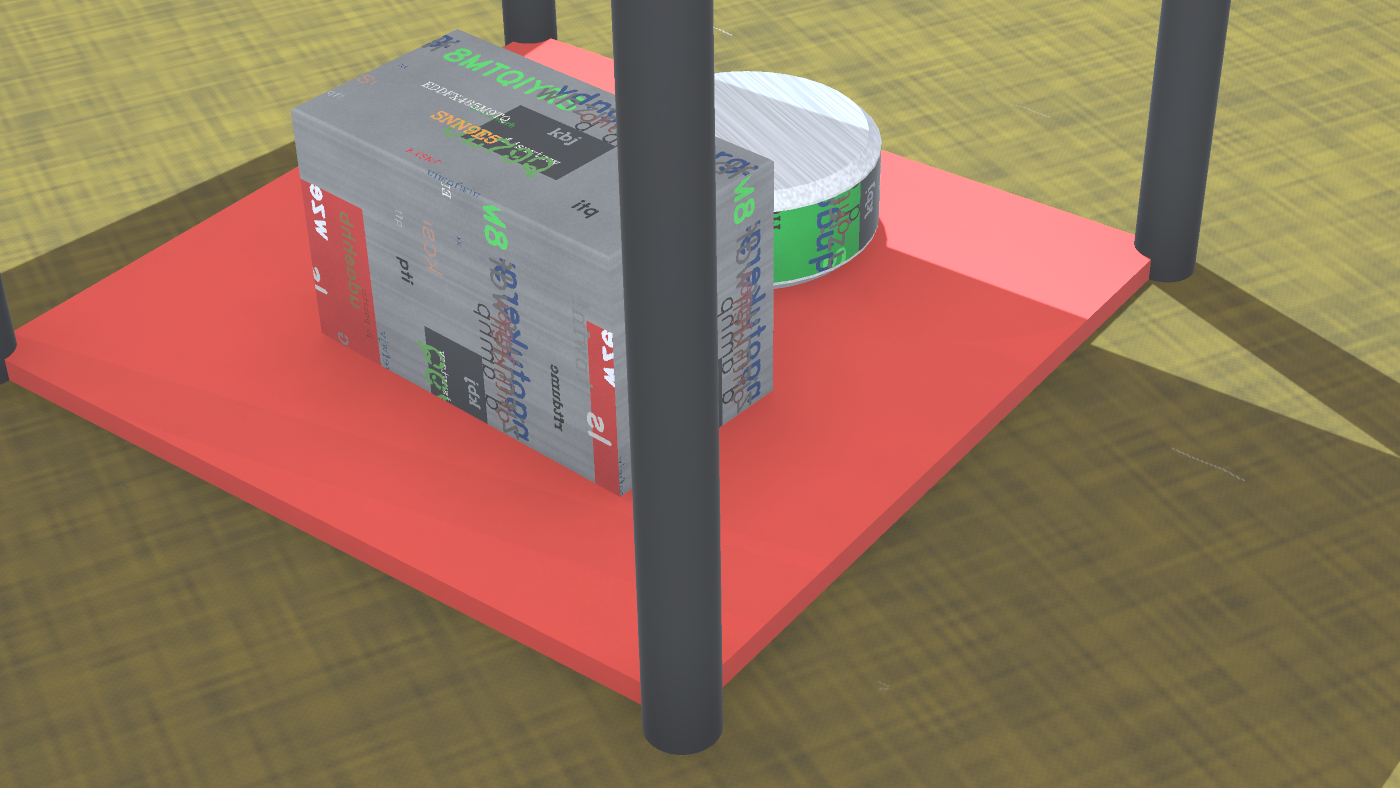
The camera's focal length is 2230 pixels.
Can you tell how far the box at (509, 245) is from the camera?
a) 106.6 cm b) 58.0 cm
b)
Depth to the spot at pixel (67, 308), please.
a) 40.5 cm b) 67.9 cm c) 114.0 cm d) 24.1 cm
b)
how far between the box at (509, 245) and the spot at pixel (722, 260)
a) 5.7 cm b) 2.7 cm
a)
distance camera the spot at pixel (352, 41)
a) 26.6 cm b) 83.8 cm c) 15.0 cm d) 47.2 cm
b)
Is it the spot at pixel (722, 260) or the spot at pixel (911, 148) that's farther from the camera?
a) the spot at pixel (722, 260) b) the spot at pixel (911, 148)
b)
